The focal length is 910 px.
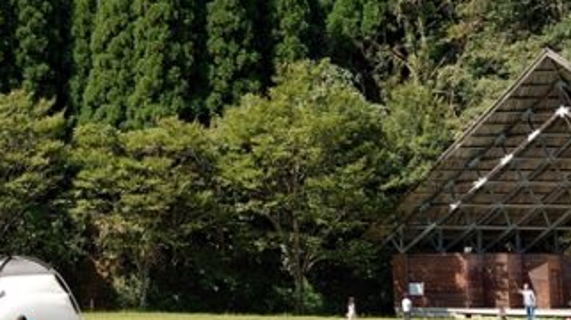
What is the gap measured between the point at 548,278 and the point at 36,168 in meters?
20.4

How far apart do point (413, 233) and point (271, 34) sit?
13.8 metres

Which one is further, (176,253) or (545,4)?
(545,4)

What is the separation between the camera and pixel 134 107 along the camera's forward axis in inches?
1646

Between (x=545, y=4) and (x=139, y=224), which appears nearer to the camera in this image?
(x=139, y=224)

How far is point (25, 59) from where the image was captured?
42.4 m

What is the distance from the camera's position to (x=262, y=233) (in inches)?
1442

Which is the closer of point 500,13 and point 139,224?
point 139,224

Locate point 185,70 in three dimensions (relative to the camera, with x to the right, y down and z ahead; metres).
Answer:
(-4.69, -4.23, 42.77)

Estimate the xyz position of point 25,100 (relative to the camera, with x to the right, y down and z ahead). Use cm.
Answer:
(-1013, -231, 3479)

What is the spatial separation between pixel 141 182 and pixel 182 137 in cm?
235

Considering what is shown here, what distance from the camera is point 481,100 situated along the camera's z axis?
1691 inches

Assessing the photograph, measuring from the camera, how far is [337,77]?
4213cm

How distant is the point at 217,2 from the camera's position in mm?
44641

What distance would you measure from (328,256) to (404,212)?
3.35m

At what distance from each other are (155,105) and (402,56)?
14.8 meters

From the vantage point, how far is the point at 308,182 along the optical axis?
34340 millimetres

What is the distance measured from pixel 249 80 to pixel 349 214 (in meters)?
10.7

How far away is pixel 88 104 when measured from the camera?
42719 millimetres

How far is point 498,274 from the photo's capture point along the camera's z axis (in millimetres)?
37464

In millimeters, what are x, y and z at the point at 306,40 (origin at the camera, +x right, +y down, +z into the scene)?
(1055, -6144, 47029)
